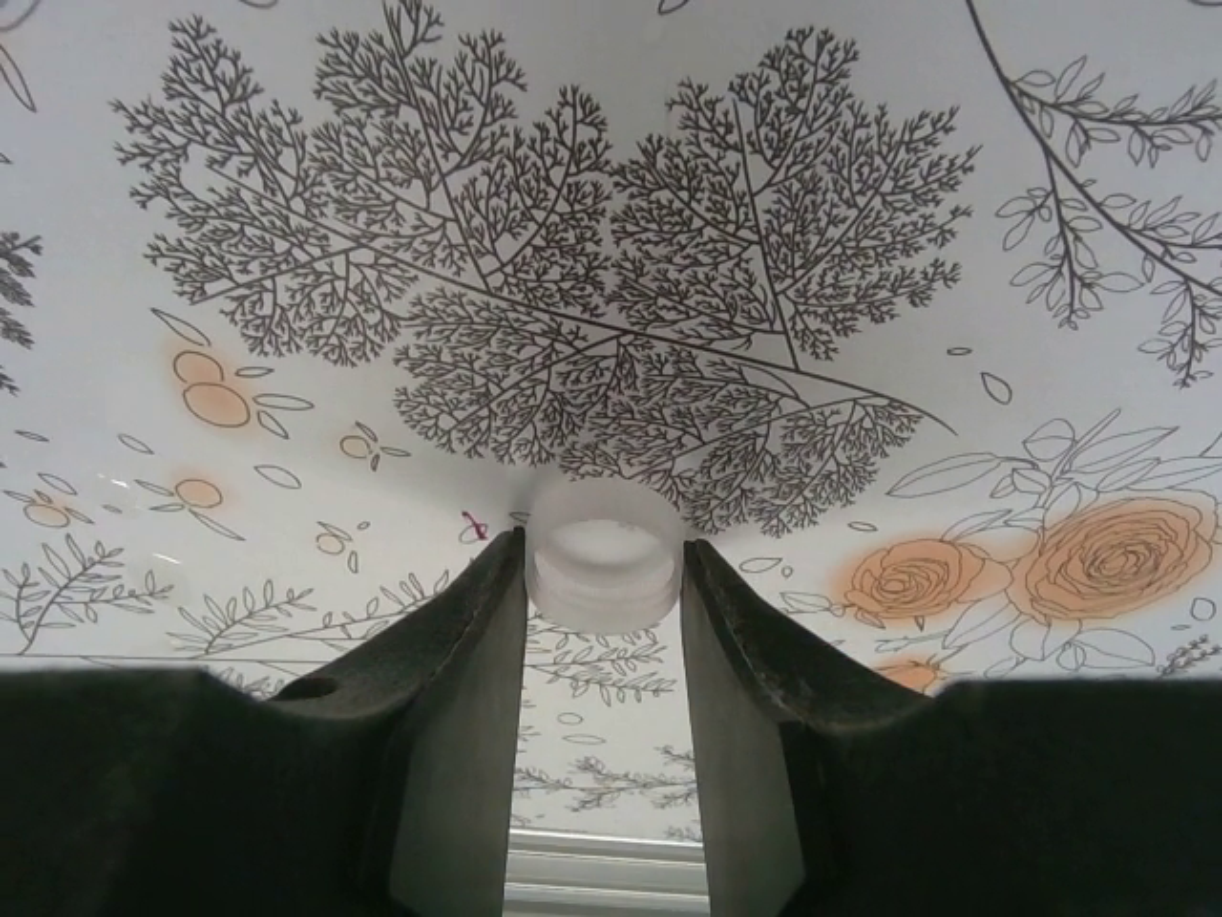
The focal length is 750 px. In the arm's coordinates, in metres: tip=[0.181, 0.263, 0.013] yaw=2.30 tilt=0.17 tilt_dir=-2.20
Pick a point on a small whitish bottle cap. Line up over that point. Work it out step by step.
Small whitish bottle cap: pixel (602, 554)
Going straight down, the gripper lands at: (605, 552)
Error right in the image ~ -0.001 m
Error up in the image ~ 0.001 m
Image right, in the arm's axes = (cos(yaw), sin(yaw)) = (cos(2.30), sin(2.30)) = (-0.666, 0.746)
Image up, in the arm's axes = (-sin(yaw), cos(yaw)) = (-0.746, -0.666)
Move = error right * image right + error up * image up = -0.001 * (-0.666, 0.746) + 0.001 * (-0.746, -0.666) = (0.000, -0.001) m
Goal = tip + move = (0.181, 0.263) + (0.000, -0.001) = (0.181, 0.262) m
Distance to move = sqrt(0.000**2 + (-0.001)**2) = 0.001 m
Already lined up (within 0.02 m)? 0.001 < 0.02, so yes
